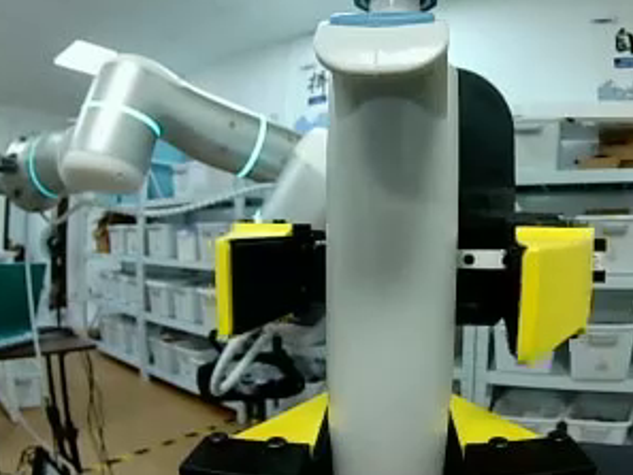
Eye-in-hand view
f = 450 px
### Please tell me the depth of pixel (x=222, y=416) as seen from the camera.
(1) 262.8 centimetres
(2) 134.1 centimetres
1

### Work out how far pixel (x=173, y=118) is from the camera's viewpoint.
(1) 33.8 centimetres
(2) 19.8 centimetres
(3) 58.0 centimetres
3

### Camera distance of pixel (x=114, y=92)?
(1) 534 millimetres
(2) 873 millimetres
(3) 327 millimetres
1

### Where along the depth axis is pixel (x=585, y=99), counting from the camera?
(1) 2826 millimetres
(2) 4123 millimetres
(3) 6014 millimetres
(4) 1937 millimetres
4

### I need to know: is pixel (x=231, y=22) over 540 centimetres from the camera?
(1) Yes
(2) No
2

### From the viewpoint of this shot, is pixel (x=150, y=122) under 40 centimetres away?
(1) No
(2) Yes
1

